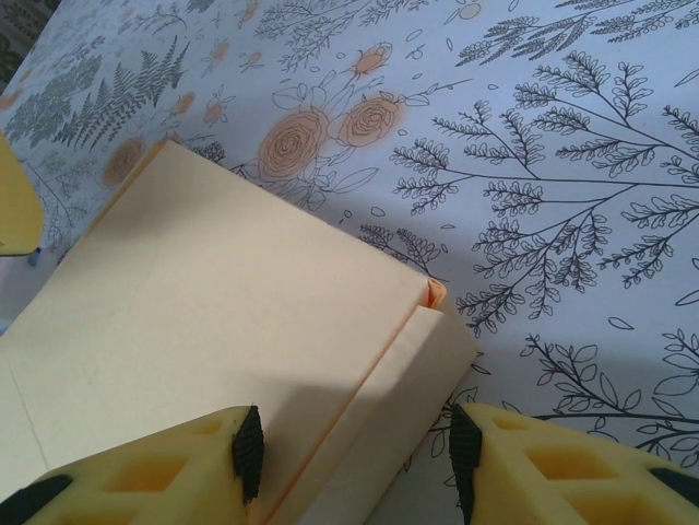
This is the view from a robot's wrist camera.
<question>Is the gripper's aim off the paper box located at [208, 298] by no more than 2.4 cm?</question>
<answer>no</answer>
<question>Forward gap along the gripper's axis between gripper tips and the paper box located at [208, 298]? Measure in centimeters. No need to be exact.</question>
<answer>4 cm</answer>
